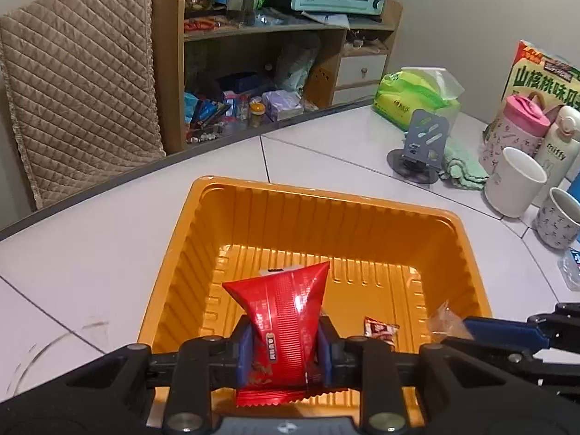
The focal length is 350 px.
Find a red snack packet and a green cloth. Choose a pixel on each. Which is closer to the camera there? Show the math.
Red snack packet: pixel (281, 304), depth: about 14.5 cm
Green cloth: pixel (463, 170), depth: about 47.8 cm
Compare the depths: 14.5 < 47.8
Answer: red snack packet
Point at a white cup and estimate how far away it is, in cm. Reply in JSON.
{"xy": [517, 179], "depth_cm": 41.0}
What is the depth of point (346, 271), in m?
0.353
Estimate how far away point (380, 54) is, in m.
1.205
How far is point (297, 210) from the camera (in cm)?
33.3
